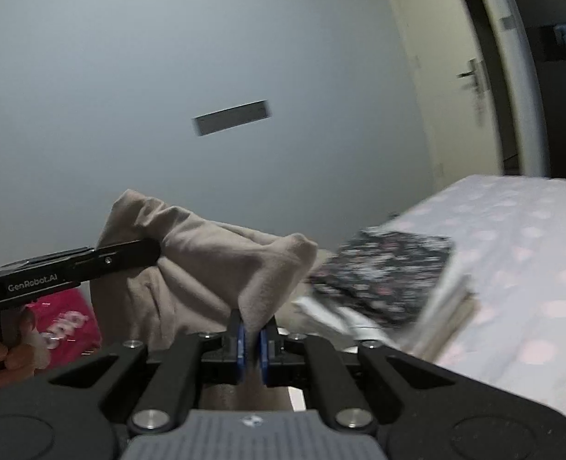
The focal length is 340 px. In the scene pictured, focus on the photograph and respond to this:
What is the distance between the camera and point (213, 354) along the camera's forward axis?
0.09 meters

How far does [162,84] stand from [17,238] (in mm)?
1045

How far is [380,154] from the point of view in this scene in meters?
2.38

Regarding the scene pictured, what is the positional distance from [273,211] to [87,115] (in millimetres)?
1144

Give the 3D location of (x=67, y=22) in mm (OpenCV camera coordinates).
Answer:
(-1046, -1048, 1223)

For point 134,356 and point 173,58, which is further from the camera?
point 173,58

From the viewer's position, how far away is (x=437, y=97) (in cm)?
239.6

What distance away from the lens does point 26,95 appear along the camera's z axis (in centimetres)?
118.8

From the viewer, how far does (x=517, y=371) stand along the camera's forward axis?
445 millimetres

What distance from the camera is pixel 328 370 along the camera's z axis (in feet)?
0.25

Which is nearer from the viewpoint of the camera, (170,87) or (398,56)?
(170,87)

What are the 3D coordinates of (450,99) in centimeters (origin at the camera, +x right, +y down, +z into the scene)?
(130.9, -99.7, 229.4)

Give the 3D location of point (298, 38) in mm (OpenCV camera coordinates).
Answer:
(113, -1185, 1900)

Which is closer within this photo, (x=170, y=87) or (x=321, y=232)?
(x=170, y=87)

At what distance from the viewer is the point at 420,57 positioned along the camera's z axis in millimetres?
2365

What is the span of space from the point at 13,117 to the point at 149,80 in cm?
70.9

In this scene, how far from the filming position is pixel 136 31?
1420mm

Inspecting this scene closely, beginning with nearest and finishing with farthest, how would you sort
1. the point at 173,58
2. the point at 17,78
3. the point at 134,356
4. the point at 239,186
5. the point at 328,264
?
the point at 134,356, the point at 328,264, the point at 17,78, the point at 173,58, the point at 239,186

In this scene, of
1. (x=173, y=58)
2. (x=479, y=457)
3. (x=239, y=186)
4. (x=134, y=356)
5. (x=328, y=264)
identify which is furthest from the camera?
(x=239, y=186)

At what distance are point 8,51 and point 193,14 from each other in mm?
1006

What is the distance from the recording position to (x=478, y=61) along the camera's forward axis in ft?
6.13

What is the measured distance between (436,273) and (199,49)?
5.325ft

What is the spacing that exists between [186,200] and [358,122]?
1.28 metres
